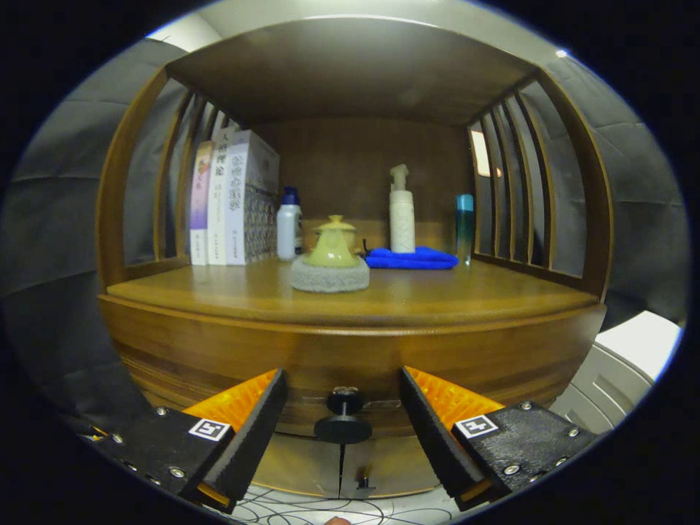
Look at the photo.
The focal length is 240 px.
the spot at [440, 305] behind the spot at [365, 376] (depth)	2.7 cm
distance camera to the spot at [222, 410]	8.0 cm
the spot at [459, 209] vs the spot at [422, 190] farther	the spot at [422, 190]
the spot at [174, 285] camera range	19.6 cm
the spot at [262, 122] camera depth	43.6 cm
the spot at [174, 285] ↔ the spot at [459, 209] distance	44.1 cm
